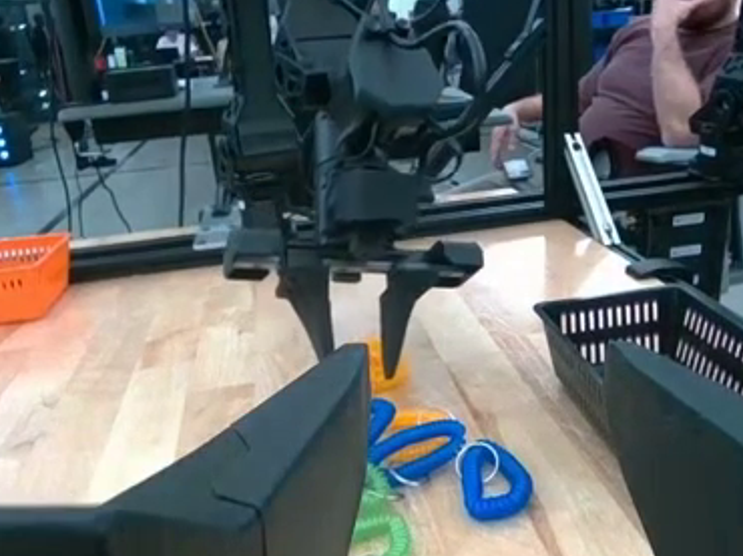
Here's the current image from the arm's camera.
The alignment correction needed for the blue keychain at x=488, y=506 in the gripper frame is 0.024m to the right and 0.180m down.
Ignoring sideways offset, the blue keychain at x=488, y=506 is ahead of the fingertips along the gripper's axis by 0.170m.
